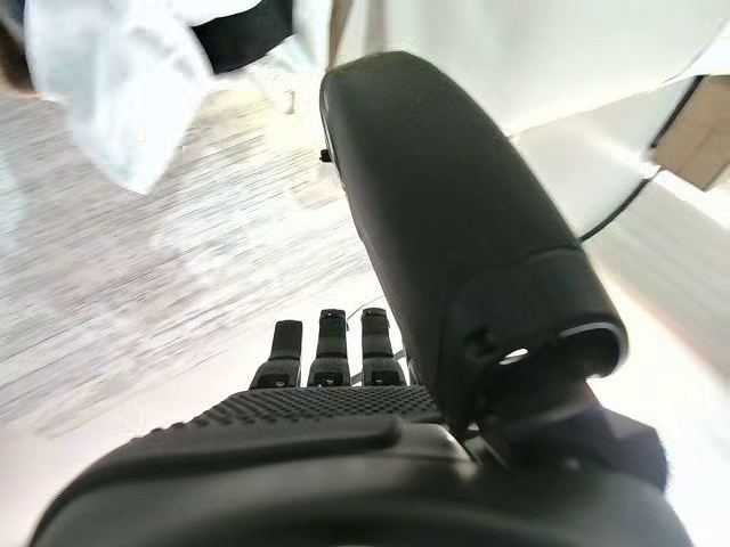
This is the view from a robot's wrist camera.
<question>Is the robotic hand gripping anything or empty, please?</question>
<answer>It appears empty.</answer>
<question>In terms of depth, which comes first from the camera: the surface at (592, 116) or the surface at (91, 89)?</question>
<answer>The surface at (91, 89)</answer>
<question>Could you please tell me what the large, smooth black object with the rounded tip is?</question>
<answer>It looks like the thumb of a black robotic hand.</answer>
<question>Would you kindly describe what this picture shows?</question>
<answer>A black robotic hand with a large thumb and three visible fingertips is seen close up above a pale, streaked surface, with blurry white material at the upper left and a brown object at the right edge.</answer>
